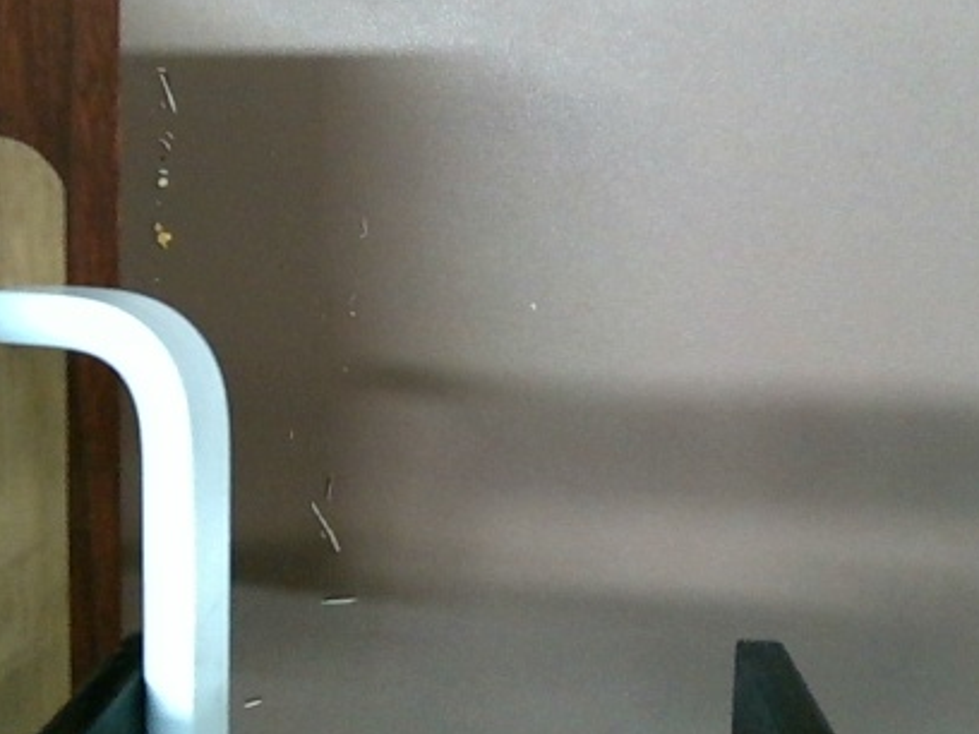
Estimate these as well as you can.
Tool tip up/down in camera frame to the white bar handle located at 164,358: Up.
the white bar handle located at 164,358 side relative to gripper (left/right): Left.
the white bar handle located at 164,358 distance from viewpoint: 4.9 inches.
